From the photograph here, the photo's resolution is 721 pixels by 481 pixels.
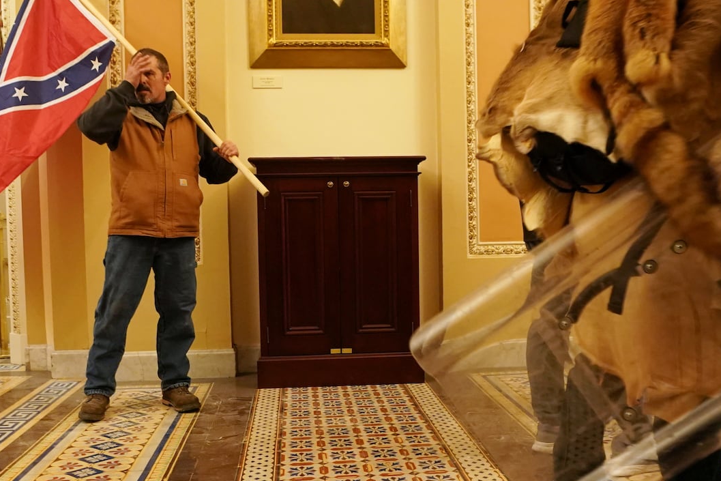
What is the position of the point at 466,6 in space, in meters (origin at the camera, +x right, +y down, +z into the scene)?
(0.60, -1.33, 4.08)

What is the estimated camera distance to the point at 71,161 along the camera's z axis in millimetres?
3960

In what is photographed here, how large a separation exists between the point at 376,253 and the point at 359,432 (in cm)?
123

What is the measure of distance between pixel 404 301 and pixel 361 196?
599mm

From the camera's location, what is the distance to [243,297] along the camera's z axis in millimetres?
4220

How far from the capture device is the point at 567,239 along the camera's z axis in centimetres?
120

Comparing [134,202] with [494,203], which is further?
[494,203]

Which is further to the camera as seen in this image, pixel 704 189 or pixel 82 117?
pixel 82 117

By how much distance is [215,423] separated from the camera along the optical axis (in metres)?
2.95

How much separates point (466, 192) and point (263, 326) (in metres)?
1.38

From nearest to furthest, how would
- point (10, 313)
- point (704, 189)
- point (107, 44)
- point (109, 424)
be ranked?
point (704, 189), point (109, 424), point (107, 44), point (10, 313)

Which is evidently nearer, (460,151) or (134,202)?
(134,202)

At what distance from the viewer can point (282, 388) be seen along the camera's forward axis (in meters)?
3.63

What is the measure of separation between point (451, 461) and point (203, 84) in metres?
2.54

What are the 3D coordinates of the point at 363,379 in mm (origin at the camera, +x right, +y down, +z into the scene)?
(18, 716, 3705)

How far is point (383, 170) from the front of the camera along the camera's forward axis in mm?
3770

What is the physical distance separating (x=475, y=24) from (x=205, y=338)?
233 centimetres

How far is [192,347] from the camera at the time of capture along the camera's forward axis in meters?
3.97

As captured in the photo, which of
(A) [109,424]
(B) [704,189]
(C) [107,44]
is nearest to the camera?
(B) [704,189]

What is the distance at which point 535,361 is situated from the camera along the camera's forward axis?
1313mm

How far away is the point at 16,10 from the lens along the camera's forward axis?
4.30m

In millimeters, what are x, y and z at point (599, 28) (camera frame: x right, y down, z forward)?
(367, -323, 1095)

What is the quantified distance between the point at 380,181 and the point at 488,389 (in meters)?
2.43
